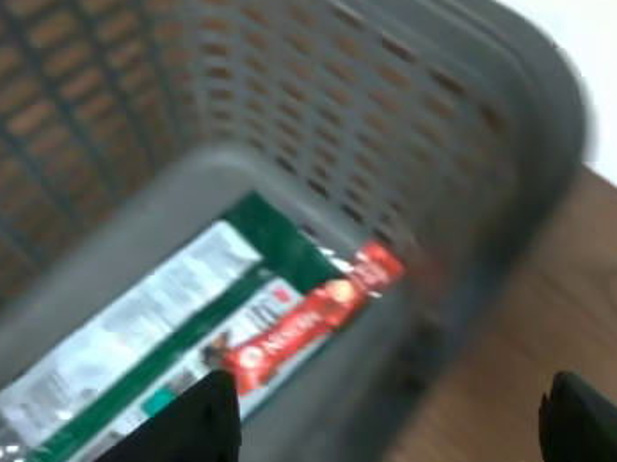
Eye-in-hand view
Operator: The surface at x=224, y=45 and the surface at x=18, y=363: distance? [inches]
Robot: ~10.8 inches
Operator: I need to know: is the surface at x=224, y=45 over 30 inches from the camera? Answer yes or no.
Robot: No
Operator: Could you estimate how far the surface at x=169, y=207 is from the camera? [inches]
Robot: ~20.1 inches
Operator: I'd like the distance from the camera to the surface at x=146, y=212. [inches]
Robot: ~20.0 inches
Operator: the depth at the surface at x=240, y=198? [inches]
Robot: ~20.0 inches
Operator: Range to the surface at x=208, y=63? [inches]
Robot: ~17.1 inches
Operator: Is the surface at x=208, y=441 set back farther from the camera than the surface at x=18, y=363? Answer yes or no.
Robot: No
